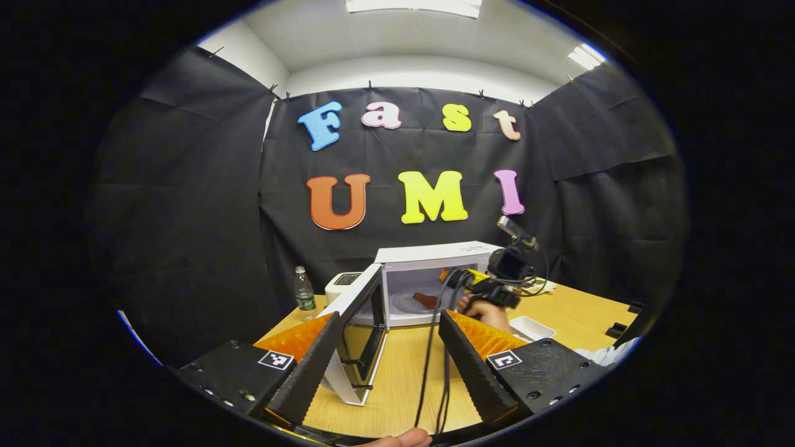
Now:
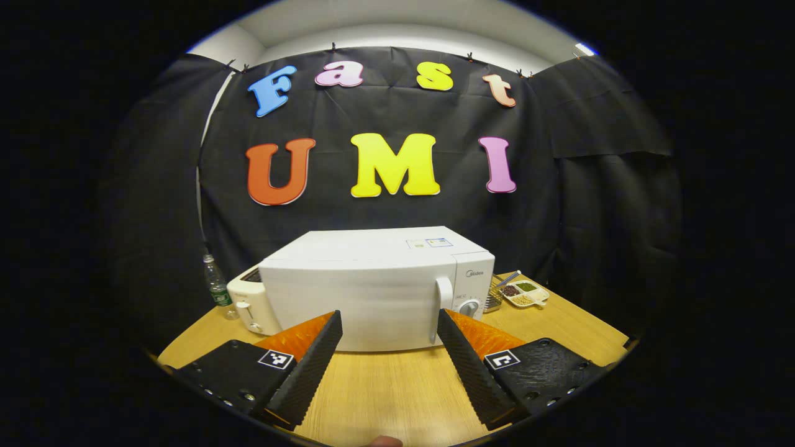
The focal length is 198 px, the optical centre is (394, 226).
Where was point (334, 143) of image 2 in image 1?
[385, 179]
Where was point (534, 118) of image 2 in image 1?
[536, 148]
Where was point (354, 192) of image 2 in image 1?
[404, 219]
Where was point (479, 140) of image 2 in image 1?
[494, 173]
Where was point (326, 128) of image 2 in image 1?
[377, 166]
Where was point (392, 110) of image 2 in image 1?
[427, 151]
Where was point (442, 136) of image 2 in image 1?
[466, 172]
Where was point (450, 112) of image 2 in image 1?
[471, 150]
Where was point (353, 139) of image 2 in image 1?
[399, 176]
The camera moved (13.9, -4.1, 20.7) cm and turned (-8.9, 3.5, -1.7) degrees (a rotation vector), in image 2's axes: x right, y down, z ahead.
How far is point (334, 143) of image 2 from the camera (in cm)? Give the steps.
In image 1: (385, 179)
Lens distortion: too large to triangulate
Depth ≈ 67.3 cm
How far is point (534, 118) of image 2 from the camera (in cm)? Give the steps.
In image 1: (536, 148)
Lens distortion: too large to triangulate
Depth ≈ 71.7 cm
